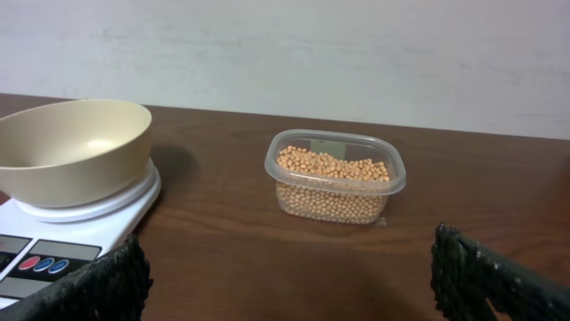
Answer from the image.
The lateral shift required before the jaws line up with the scale seen at (54,239) is 22.3 centimeters left.
The bowl seen at (76,143) is located 39.0 centimeters from the end effector's fingertips.
The approach-axis offset between the TCP and the scale seen at (54,239) is 14.8 centimeters.
